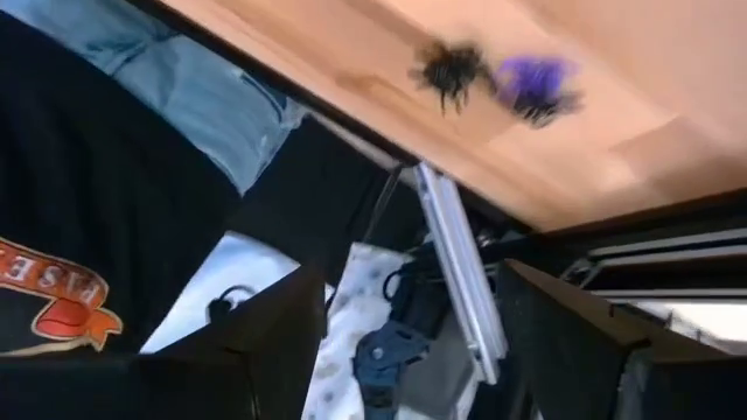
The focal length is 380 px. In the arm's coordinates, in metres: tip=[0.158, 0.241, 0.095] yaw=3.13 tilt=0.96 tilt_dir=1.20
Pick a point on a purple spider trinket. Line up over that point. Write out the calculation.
Purple spider trinket: pixel (530, 76)
Going straight down, the gripper lands at: (531, 33)
Error right in the image ~ 0.007 m
Error up in the image ~ -0.020 m
Image right, in the arm's axes = (cos(yaw), sin(yaw)) = (cos(3.13), sin(3.13)) = (-1.000, 0.012)
Image up, in the arm's axes = (-sin(yaw), cos(yaw)) = (-0.012, -1.000)
Move = error right * image right + error up * image up = 0.007 * (-1.000, 0.012) + (-0.020) * (-0.012, -1.000) = (-0.007, 0.020) m
Target = tip + move = (0.158, 0.241) + (-0.007, 0.020) = (0.151, 0.261) m
Length of the move = sqrt((-0.007)**2 + 0.020**2) = 0.021 m
Lined up already (within 0.02 m)? 0.021 >= 0.02, so no
